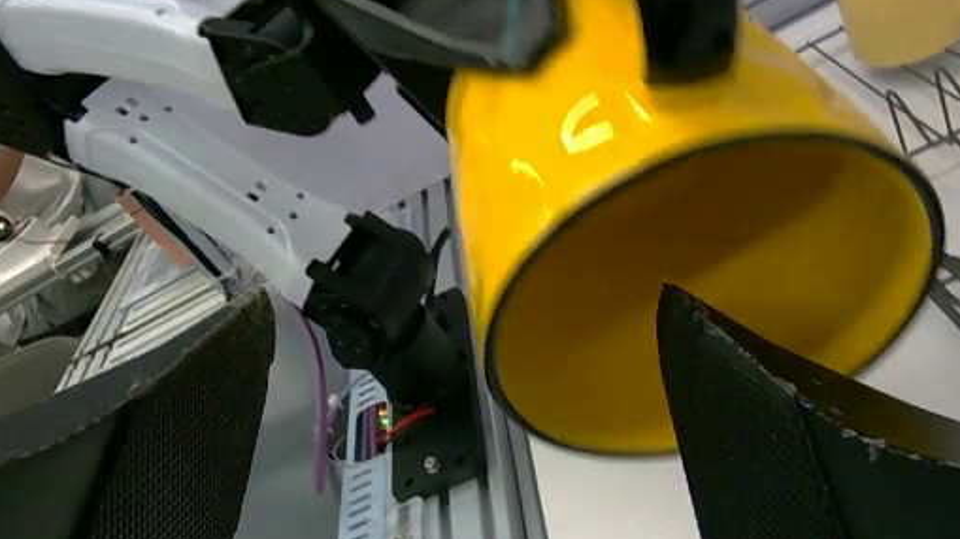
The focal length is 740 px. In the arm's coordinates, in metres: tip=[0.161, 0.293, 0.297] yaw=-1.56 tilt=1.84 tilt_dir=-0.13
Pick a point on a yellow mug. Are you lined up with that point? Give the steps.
Yellow mug: pixel (628, 168)
Going straight down, the gripper lands: below the image
Error right in the image ≈ 0.041 m
Error up in the image ≈ -0.014 m (as if seen from straight overhead; perspective puts the point's pixel above the landing spot)
Image right, in the arm's axes = (cos(yaw), sin(yaw)) = (cos(-1.56), sin(-1.56)) = (0.011, -1.000)
Image up, in the arm's axes = (-sin(yaw), cos(yaw)) = (1.000, 0.011)
Move = error right * image right + error up * image up = 0.041 * (0.011, -1.000) + (-0.014) * (1.000, 0.011) = (-0.014, -0.041) m
Goal = tip + move = (0.161, 0.293) + (-0.014, -0.041) = (0.147, 0.252) m
Length of the move = sqrt((-0.014)^2 + (-0.041)^2) = 0.043 m
Lined up (within 0.02 m)? 0.043 >= 0.02, so no
